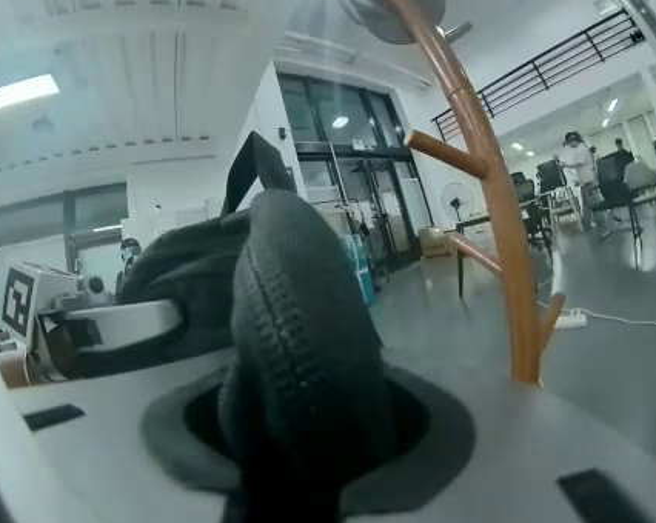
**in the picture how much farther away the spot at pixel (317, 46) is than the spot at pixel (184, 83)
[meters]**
1.85

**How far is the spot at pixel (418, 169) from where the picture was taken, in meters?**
4.99

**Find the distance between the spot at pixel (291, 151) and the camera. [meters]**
3.29

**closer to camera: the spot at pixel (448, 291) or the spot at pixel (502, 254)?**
spot at pixel (502, 254)

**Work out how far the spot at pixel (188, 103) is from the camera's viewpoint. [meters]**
1.80

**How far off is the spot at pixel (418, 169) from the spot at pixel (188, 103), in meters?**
4.80

